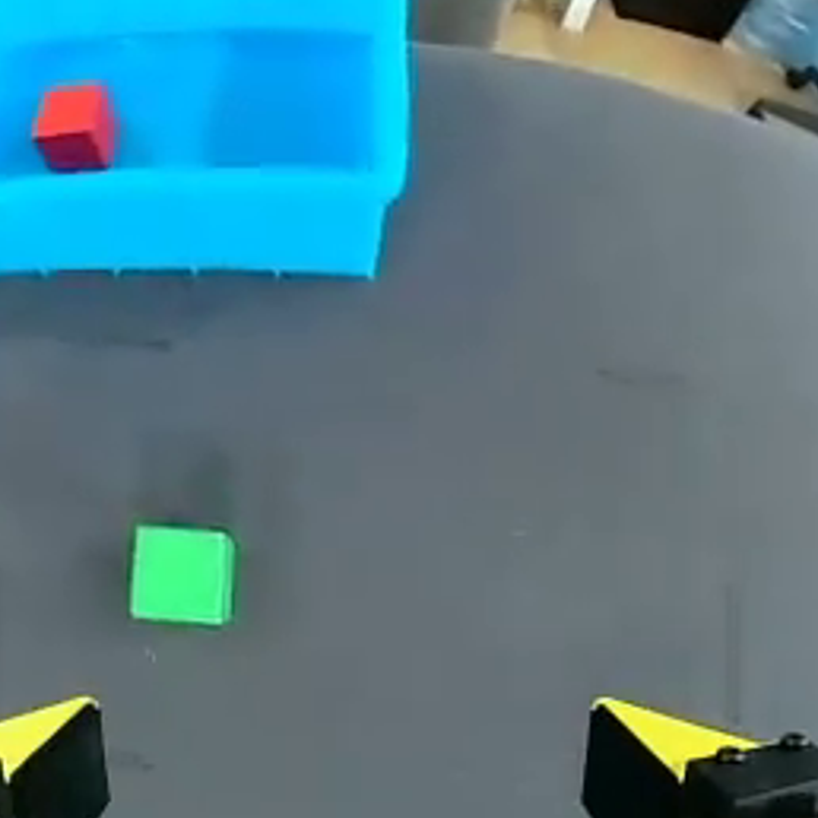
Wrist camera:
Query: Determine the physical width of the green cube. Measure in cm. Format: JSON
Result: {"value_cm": 3.4}
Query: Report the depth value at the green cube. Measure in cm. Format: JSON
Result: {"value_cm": 20.6}
